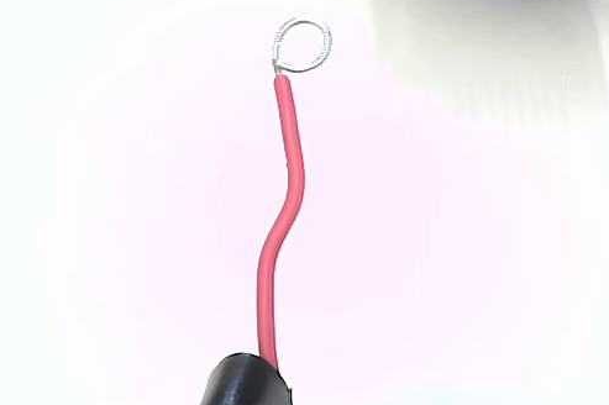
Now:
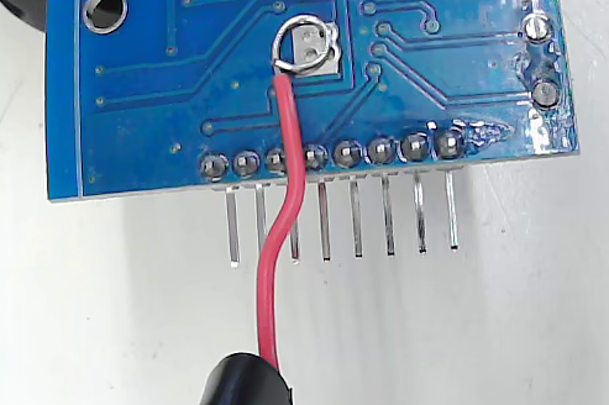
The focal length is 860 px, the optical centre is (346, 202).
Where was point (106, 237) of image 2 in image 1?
[359, 91]
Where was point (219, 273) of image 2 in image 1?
[440, 114]
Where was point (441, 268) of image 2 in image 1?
[586, 120]
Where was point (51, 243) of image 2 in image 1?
[314, 93]
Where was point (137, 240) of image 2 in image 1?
[382, 93]
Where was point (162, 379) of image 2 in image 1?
[394, 178]
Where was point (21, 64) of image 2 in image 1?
out of view
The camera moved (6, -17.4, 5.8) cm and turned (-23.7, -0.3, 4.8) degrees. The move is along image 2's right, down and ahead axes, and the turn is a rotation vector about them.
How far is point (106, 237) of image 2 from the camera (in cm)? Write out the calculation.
Match in image 1: (359, 91)
Lens distortion: too large to triangulate
Depth ≈ 21.3 cm
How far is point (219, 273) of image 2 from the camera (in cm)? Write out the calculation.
Match in image 1: (440, 114)
Lens distortion: small
Without the rotation = (440, 114) rotated by (23.7, 0.3, -4.8) degrees = (433, -295)
Shift in y = -295 - 273 = -568 px
Pixels from centre = -295 - 202 = -497 px
Depth = (focal length × move down - pixels from centre × move ahead) / shift = (860 × (-17.4) - (-497) × 5.8) / (-568) = (-14964 - (-2882.6)) / (-568) = -12081.4 / (-568) = 21.3 cm
